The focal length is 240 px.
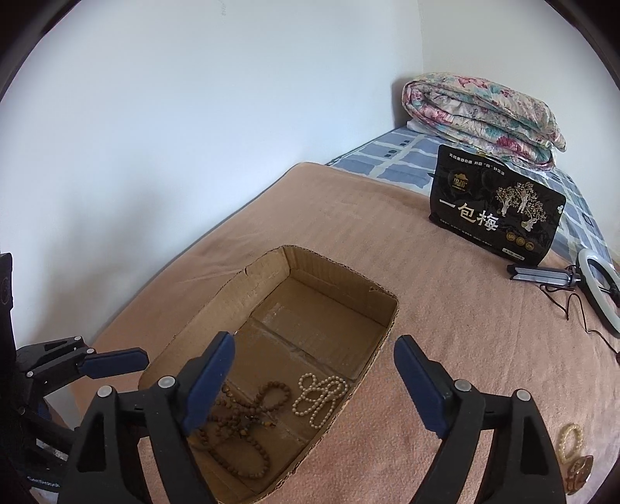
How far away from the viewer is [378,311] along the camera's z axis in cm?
25.8

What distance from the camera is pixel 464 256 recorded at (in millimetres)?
334

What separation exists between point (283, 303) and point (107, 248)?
12.56 inches

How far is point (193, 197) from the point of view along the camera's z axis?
0.40 metres

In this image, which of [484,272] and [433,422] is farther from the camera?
[484,272]

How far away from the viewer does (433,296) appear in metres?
0.29

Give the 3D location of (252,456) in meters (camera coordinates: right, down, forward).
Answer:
(-0.059, 0.187, 0.179)

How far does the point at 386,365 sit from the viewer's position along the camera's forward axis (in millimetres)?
240

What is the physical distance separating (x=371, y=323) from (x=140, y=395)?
250mm

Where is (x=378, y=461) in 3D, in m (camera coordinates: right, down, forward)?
(0.064, 0.186, 0.169)

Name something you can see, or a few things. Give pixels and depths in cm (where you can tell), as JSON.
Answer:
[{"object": "brownish pendant", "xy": [577, 470]}, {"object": "pearl strand", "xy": [319, 395]}, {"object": "pink blanket", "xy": [445, 310], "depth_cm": 27.5}, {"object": "black pouch", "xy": [495, 213], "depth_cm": 29.1}, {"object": "small cream bracelet", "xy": [570, 438]}]

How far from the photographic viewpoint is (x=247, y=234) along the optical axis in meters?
0.42

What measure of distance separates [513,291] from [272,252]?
0.37m

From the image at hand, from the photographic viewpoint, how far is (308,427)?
0.20 m

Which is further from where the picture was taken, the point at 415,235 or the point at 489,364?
the point at 415,235

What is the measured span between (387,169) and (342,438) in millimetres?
608

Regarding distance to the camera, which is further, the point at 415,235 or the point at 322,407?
the point at 415,235

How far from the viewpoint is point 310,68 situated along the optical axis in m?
0.44
